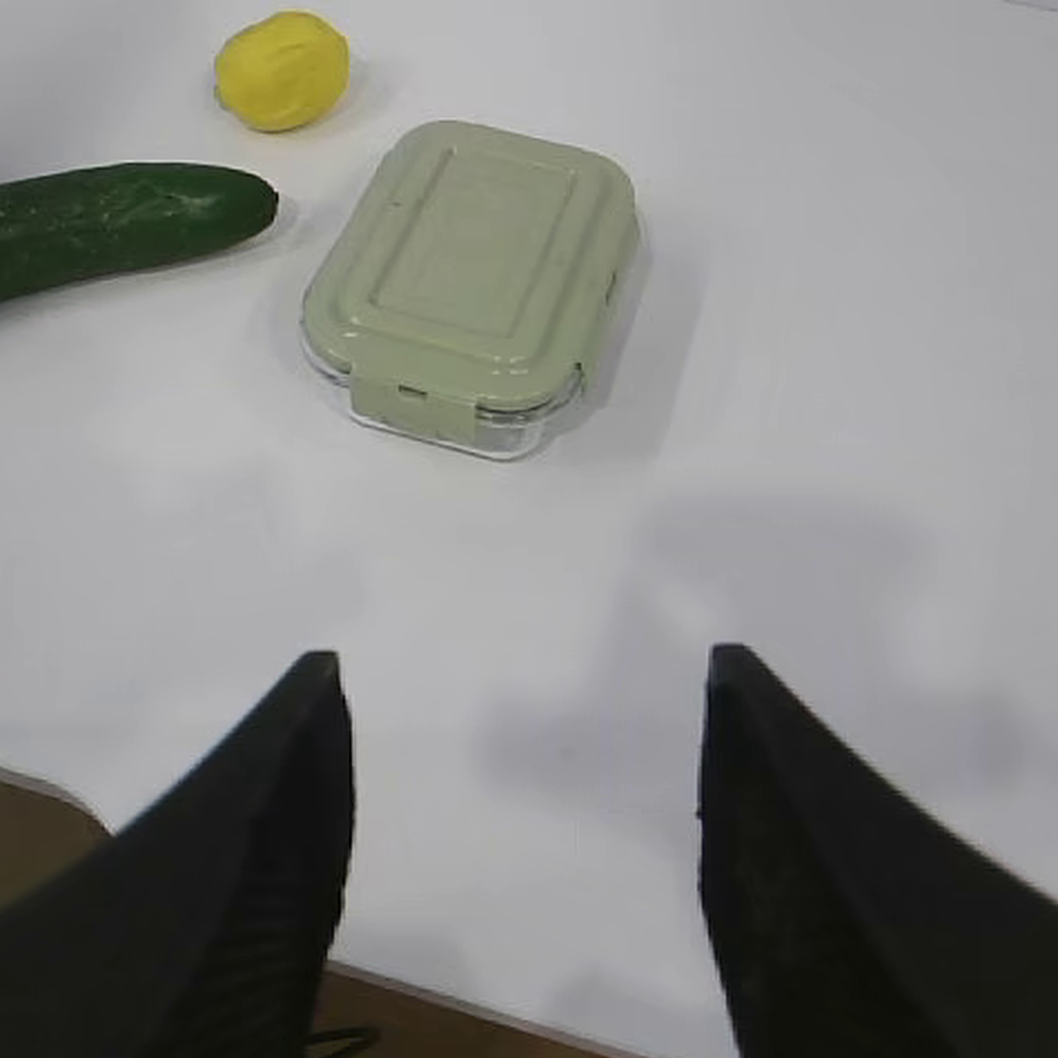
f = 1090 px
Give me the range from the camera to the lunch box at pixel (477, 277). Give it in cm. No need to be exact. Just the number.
39
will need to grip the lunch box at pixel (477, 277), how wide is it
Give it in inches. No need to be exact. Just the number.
4
